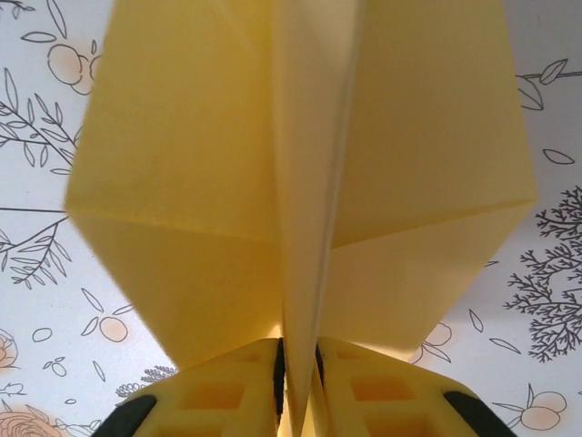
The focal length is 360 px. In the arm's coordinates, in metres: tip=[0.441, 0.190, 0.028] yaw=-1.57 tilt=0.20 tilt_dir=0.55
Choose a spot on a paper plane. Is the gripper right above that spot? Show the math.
Paper plane: at (300, 182)
Going straight down, the gripper lands at: (298, 353)
Offset right in the picture ≈ 0.000 m
Offset up in the picture ≈ 0.045 m
Picture right, in the arm's axes = (cos(yaw), sin(yaw)) = (cos(-1.57), sin(-1.57)) = (0.001, -1.000)
Picture up, in the arm's axes = (-sin(yaw), cos(yaw)) = (1.000, 0.001)
Move = offset right × picture right + offset up × picture up = 0.000 × (0.001, -1.000) + 0.045 × (1.000, 0.001) = (0.045, 0.000) m
Target = tip + move = (0.441, 0.190) + (0.045, 0.000) = (0.486, 0.190) m
Length of the move = √(0.045² + 0.000²) = 0.045 m
Lined up (within 0.02 m)? 0.045 ≥ 0.02, so no
